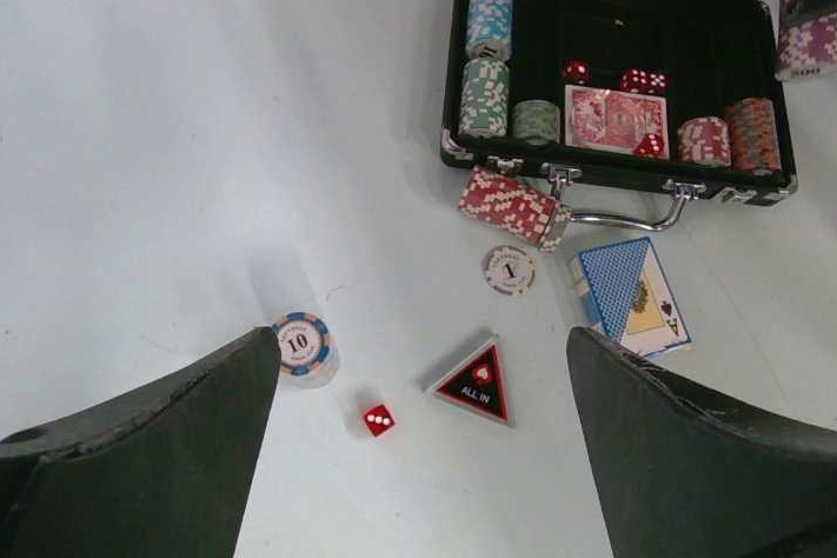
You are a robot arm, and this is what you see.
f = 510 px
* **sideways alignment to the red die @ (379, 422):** left 3.0 cm
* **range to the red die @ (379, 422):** 34.9 cm
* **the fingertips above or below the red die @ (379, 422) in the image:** above
